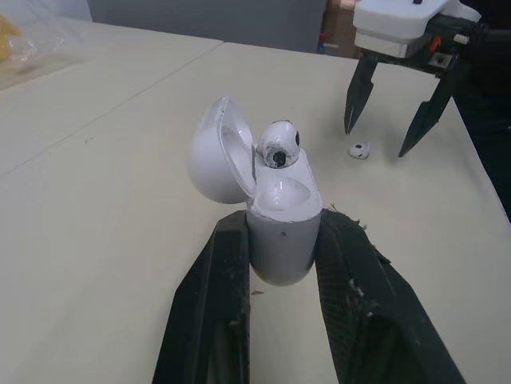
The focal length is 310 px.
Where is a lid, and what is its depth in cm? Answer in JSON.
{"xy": [220, 163], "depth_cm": 8.1}
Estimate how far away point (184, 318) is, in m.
0.060
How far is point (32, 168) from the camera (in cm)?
26.4
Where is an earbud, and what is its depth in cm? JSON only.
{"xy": [279, 143], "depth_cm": 8.5}
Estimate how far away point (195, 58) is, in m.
0.516
